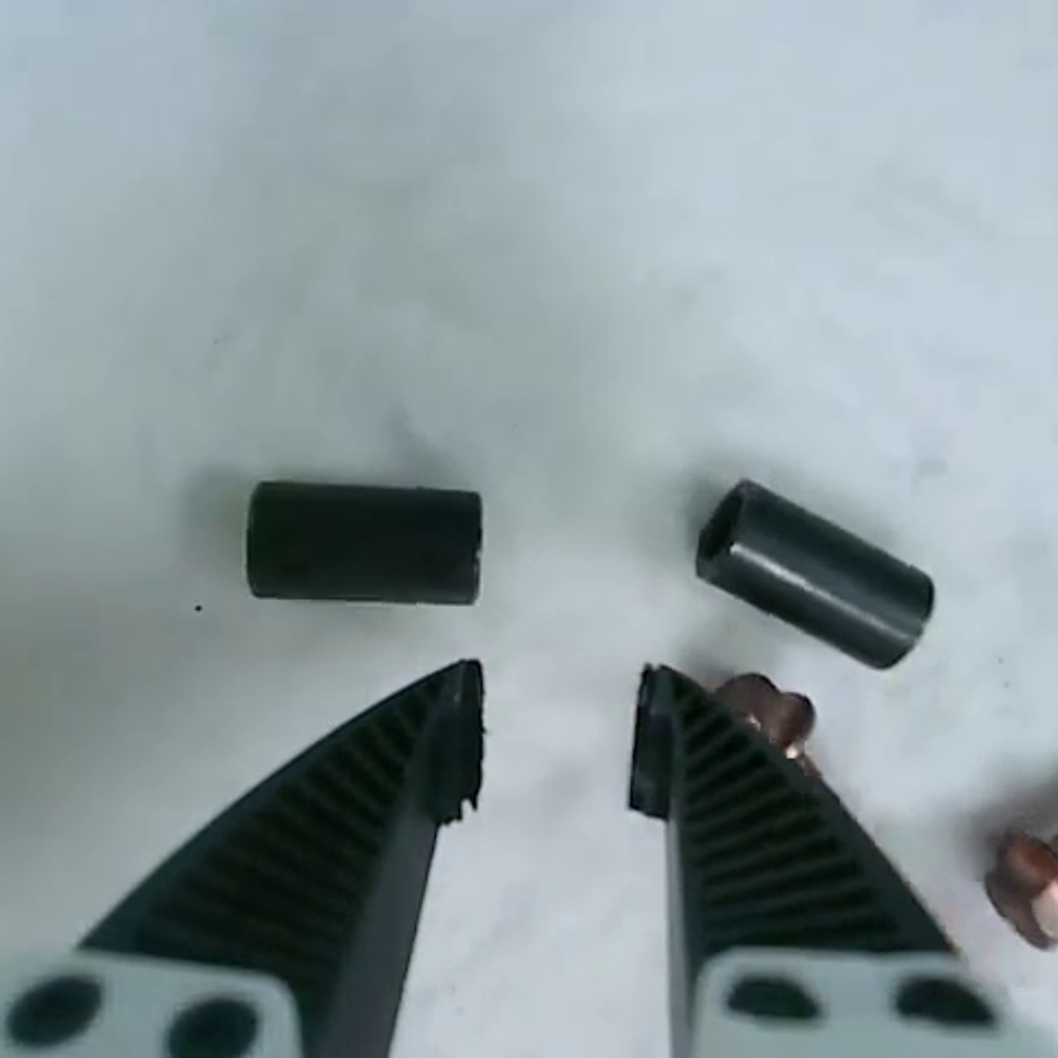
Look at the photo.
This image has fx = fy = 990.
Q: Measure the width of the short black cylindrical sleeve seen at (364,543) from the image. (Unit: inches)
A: Around 0.7 inches
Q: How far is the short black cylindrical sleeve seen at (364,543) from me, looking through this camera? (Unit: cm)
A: Around 14.3 centimeters
